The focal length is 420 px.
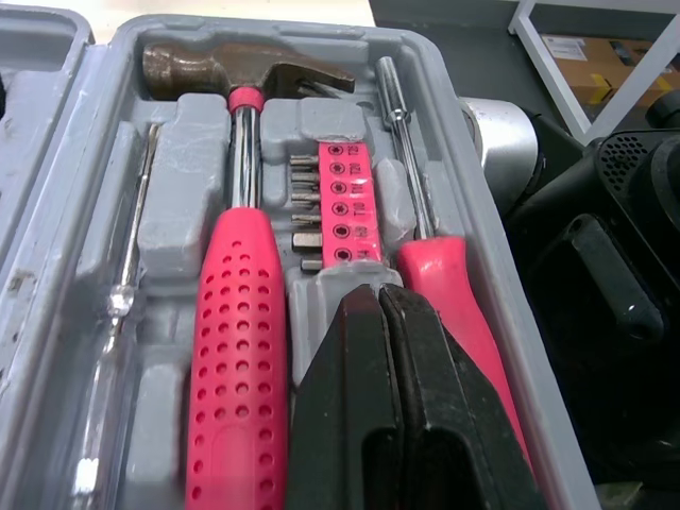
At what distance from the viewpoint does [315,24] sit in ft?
0.527

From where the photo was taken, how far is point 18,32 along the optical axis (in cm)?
14.8

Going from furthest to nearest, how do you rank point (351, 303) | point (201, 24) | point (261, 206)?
point (201, 24), point (261, 206), point (351, 303)

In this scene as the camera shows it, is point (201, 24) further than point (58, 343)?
Yes

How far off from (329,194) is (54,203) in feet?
0.240

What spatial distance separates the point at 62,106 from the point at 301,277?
0.305 ft

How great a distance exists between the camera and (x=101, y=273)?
0.104 meters

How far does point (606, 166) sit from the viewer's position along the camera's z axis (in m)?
0.186

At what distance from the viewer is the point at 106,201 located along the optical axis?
112 mm

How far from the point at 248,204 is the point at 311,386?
0.066 metres

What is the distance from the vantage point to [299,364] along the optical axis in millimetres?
100

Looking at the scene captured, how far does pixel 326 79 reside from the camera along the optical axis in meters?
0.150

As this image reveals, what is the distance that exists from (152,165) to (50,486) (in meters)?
0.083

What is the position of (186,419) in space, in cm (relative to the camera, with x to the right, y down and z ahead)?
(-3.6, 3.8, 9.6)

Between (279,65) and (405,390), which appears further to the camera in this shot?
(279,65)

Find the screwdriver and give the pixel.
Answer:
[452,287]

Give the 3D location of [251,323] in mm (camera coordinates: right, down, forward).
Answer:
(-21, 16, 98)

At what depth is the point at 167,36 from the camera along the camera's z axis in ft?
0.500
